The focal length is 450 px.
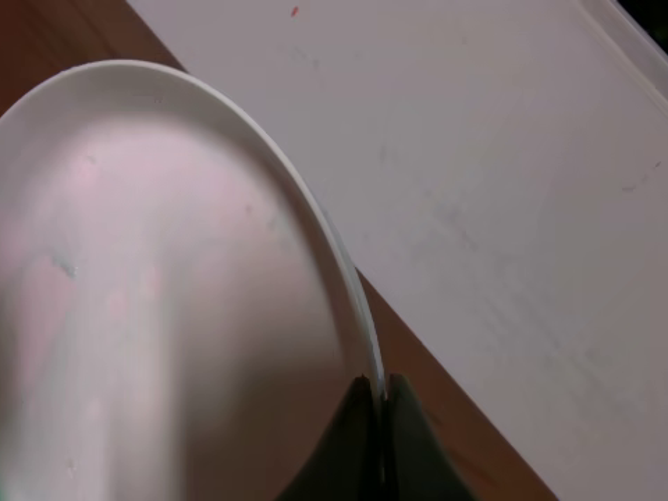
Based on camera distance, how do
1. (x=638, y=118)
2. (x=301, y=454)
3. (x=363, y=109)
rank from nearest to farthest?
(x=301, y=454) → (x=638, y=118) → (x=363, y=109)

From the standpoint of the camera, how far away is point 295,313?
4.55 inches

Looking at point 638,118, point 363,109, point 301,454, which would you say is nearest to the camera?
point 301,454

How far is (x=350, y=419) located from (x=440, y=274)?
1.449 ft

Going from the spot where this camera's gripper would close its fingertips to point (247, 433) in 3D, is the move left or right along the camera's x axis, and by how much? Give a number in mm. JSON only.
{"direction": "left", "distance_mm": 31}

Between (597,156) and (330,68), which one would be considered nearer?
(597,156)

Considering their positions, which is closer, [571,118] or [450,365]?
[571,118]

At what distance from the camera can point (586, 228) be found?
40.4 cm

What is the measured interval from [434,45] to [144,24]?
1.326ft

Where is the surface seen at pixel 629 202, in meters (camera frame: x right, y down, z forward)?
(0.264, -0.043, 0.380)

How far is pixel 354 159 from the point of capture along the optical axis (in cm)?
50.9

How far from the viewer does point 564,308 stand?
1.447ft

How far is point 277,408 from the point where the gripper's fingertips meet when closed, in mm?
34

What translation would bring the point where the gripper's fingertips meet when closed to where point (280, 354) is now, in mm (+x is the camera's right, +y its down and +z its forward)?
(-22, -8, 24)

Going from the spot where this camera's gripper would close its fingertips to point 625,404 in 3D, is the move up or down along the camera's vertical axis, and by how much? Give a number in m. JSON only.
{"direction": "down", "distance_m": 0.126}

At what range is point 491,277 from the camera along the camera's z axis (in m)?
0.47

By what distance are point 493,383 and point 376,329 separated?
152 millimetres

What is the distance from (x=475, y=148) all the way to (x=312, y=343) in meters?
0.37

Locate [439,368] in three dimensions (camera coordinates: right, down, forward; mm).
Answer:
(130, 145, 549)

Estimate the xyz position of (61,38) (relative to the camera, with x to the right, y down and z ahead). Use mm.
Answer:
(-305, -239, 531)

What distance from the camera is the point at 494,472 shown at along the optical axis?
497 millimetres

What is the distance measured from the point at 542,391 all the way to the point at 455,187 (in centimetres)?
25.0

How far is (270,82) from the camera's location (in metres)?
0.53

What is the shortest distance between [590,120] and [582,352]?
23.4 cm

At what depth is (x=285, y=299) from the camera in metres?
0.12

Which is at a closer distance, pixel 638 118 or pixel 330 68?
pixel 638 118

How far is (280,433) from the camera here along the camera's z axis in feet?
0.39
